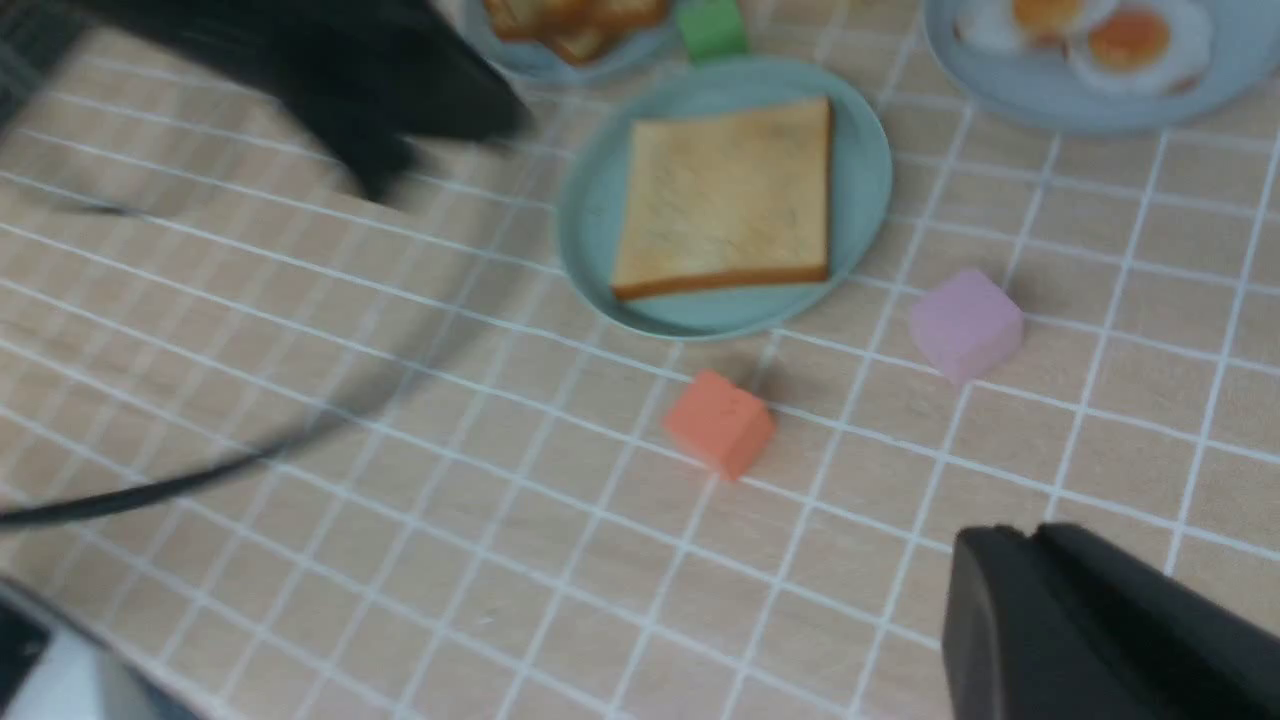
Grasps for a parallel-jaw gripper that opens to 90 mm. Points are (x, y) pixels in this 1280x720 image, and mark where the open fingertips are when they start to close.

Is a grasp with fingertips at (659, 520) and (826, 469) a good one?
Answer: No

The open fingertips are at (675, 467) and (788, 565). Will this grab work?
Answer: No

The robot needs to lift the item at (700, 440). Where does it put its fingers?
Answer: [[691, 514], [758, 366]]

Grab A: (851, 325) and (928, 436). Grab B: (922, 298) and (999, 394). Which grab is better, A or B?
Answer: B

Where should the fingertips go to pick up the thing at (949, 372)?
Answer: [[906, 377], [1029, 311]]

